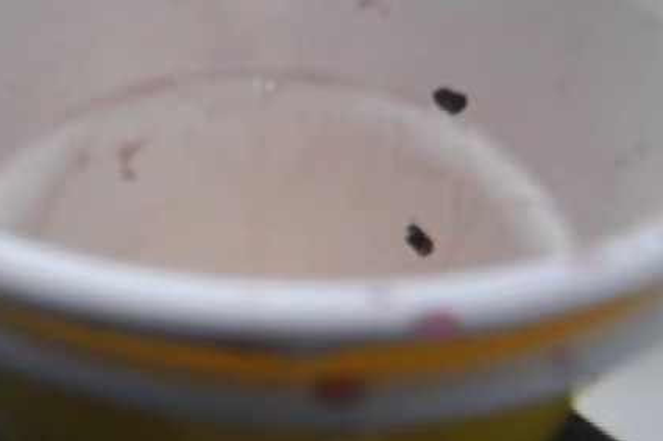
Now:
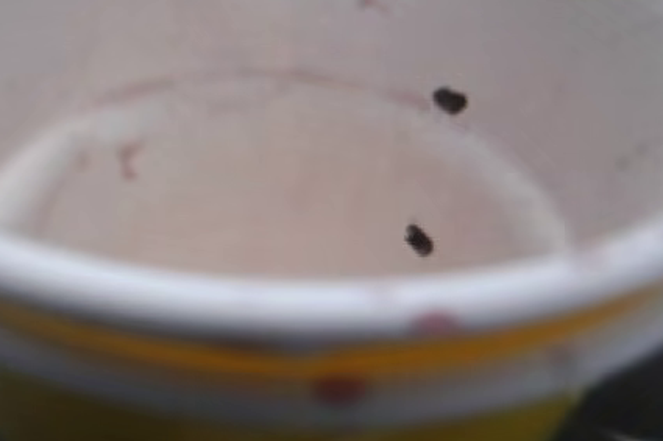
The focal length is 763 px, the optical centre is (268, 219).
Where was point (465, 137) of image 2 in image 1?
moved
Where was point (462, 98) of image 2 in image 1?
moved
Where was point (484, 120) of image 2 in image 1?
moved
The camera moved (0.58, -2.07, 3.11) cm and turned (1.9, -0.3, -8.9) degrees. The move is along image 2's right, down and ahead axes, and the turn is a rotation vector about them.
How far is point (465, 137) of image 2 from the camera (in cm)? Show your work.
Match in image 1: it moved, so can't triangulate
Estimated depth ≈ 8.6 cm
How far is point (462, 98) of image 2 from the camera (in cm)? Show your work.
Match in image 1: it moved, so can't triangulate
Estimated depth ≈ 8.5 cm
